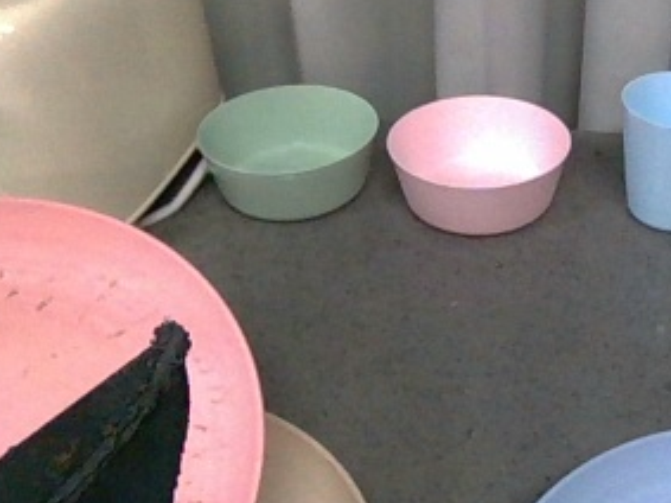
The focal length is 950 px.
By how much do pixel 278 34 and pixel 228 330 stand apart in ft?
1.37

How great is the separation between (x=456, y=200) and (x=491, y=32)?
0.491ft

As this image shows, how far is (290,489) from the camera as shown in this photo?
0.42 m

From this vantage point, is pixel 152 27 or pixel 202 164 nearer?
pixel 152 27

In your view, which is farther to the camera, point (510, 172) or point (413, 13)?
point (413, 13)

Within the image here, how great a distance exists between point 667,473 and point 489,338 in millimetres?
135

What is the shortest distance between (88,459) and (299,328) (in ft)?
1.47

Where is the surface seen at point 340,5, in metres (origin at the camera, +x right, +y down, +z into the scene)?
(0.003, -0.176, 0.672)

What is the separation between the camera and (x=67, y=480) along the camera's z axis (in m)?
0.08

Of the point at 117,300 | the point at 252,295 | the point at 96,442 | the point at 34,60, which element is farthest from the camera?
the point at 252,295

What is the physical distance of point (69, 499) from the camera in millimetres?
83

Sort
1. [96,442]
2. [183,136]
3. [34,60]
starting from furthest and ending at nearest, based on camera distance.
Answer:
[183,136] → [34,60] → [96,442]

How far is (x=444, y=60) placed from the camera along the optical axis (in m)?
0.68

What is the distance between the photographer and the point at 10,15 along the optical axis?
1.671 feet

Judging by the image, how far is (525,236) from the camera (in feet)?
1.91

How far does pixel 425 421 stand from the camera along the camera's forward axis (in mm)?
470

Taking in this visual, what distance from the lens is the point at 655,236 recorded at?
1.871 feet

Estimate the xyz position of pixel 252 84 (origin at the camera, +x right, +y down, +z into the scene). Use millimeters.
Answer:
(-65, -134, 767)

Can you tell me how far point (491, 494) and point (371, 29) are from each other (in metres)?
0.38

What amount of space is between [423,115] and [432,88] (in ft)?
0.31

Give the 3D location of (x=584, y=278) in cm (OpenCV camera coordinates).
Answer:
(14.6, 1.6, 54.5)

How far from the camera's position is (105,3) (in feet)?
1.82

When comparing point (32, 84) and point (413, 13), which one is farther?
point (413, 13)
